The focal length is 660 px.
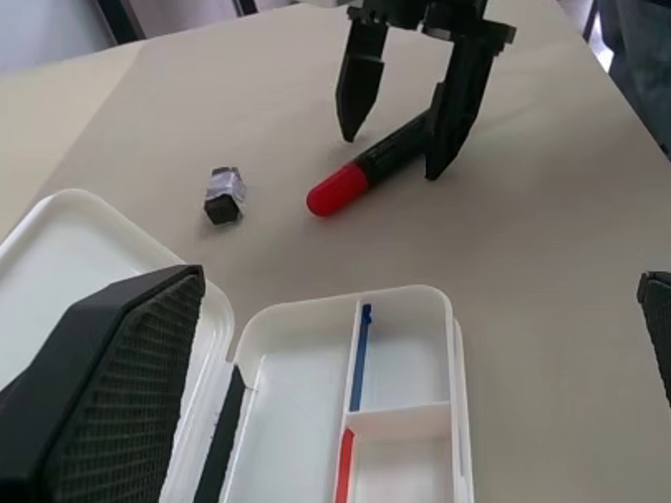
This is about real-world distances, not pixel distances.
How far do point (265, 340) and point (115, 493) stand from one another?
0.199 metres

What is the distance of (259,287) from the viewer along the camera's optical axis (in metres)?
0.320

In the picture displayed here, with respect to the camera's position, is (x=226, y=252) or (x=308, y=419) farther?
(x=226, y=252)

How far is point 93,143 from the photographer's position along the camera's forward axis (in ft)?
1.704

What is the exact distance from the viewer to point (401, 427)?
0.709 feet

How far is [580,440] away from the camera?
204mm

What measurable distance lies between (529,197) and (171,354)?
0.852ft

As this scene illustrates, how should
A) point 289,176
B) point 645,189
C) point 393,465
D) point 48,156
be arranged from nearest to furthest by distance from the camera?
point 393,465 < point 645,189 < point 289,176 < point 48,156

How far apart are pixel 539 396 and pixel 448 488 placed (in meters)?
0.048

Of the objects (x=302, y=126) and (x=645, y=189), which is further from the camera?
(x=302, y=126)

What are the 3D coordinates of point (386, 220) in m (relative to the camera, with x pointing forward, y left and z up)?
(0.334, -0.026, 0.015)

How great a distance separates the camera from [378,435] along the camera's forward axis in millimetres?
219

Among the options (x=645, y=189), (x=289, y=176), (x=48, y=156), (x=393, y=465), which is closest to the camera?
(x=393, y=465)

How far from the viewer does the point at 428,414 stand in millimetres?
212

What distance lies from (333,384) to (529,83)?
0.259m

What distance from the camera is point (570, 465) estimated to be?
19.8 centimetres

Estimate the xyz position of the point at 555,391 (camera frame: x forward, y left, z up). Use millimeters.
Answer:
(222, -76, -49)

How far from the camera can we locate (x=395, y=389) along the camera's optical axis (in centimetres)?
23.9

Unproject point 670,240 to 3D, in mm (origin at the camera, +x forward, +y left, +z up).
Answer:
(268, -142, 4)

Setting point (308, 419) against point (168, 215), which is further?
point (168, 215)

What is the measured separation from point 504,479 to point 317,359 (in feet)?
0.293

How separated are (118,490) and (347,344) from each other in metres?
0.195

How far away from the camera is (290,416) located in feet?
0.787
